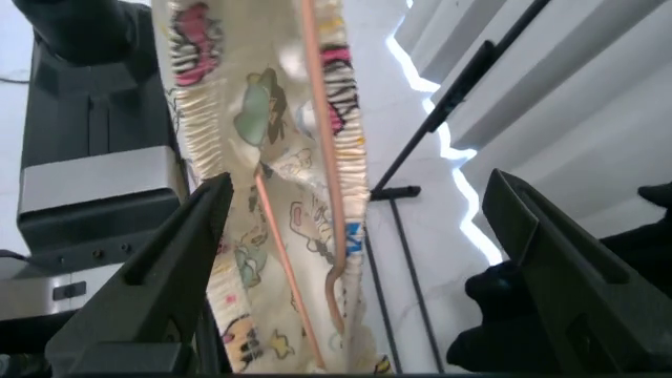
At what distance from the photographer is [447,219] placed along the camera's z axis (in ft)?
4.300

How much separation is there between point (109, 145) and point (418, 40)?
1.394 meters

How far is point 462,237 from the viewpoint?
1285 millimetres

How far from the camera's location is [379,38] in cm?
161.4

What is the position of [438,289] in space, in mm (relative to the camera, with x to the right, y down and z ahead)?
(372, 361, 1222)

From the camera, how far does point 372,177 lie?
4.357 feet

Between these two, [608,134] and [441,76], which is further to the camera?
[441,76]

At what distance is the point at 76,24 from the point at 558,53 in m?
1.096

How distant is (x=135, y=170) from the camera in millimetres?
351

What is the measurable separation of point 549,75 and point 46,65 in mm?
1167

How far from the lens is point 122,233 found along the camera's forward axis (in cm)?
35.3

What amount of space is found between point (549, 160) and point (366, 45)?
0.963 metres

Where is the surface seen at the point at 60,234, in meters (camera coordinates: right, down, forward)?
(-0.276, 0.046, 0.337)

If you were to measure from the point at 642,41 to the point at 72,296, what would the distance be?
1160 millimetres

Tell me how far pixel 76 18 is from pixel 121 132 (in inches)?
4.76

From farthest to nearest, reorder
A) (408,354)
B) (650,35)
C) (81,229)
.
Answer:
(408,354) > (650,35) > (81,229)

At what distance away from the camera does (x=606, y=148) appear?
0.833 m

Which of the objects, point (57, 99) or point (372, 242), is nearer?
point (57, 99)

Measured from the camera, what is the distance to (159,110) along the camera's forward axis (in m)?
0.383

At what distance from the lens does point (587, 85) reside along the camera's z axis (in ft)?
2.982

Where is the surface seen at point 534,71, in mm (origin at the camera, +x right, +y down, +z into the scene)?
(599, -351, 1010)

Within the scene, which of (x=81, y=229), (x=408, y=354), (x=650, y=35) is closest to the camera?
(x=81, y=229)

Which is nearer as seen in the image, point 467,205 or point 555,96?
point 555,96
